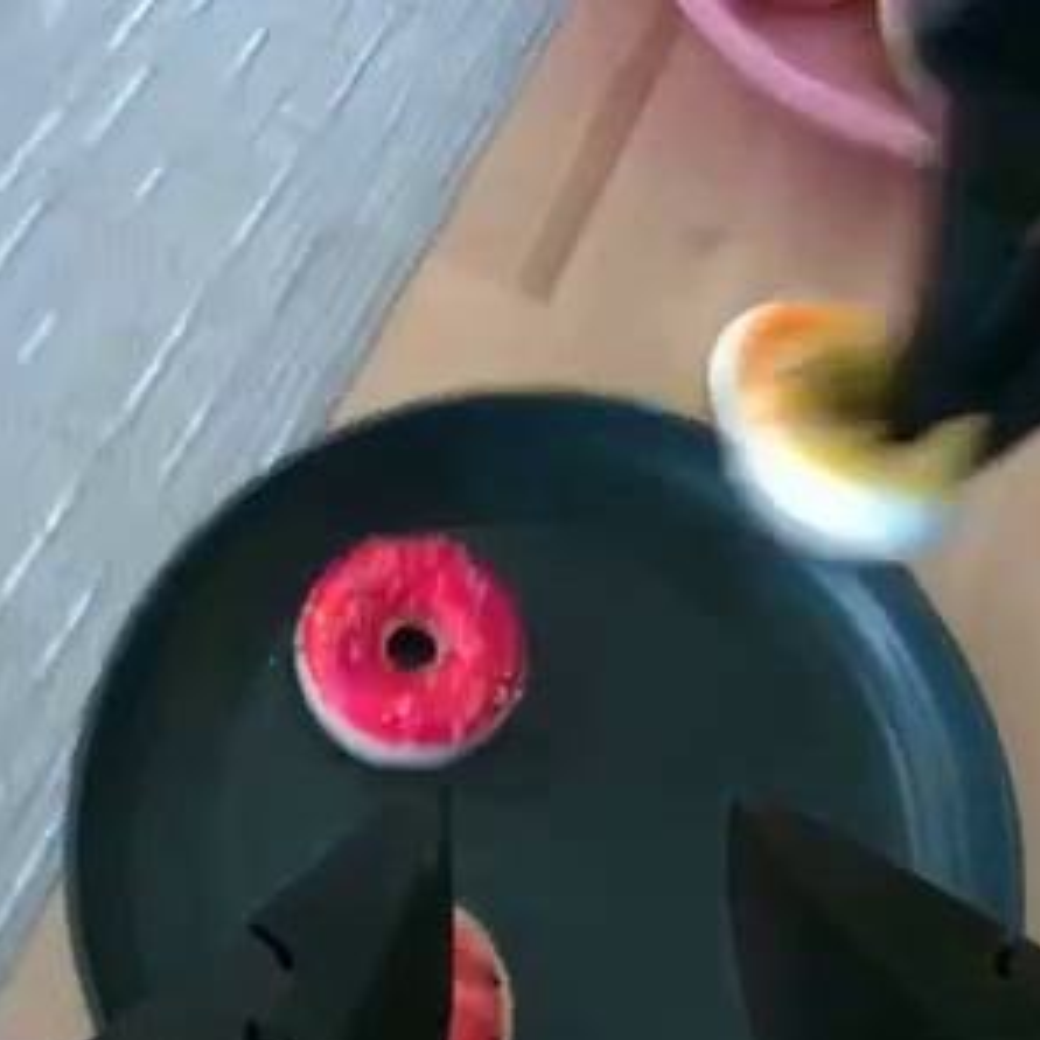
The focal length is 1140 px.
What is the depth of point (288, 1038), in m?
0.061
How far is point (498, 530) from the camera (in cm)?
28.9
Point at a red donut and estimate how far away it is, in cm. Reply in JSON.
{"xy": [411, 628], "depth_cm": 26.7}
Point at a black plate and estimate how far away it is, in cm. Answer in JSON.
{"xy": [747, 670], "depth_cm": 28.7}
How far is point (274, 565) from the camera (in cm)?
27.1
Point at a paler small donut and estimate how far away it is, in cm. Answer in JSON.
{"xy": [481, 1020], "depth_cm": 23.4}
